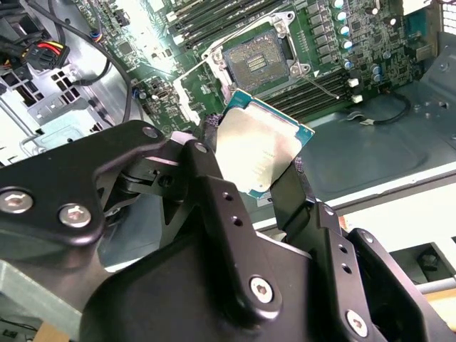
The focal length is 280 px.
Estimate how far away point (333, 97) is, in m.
0.322
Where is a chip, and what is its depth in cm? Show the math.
Location: (259, 150)
Opposite edges: (218, 126), (286, 166)
Apparent size = √((286 − 218)² + (166 − 126)²) = 79 px
True size ≈ 4.2 cm
Depth = focal length × true size ÷ apparent size = 280 × 4.2 ÷ 79 = 14.9 cm
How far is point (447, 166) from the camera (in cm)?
19.8
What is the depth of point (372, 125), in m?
0.291
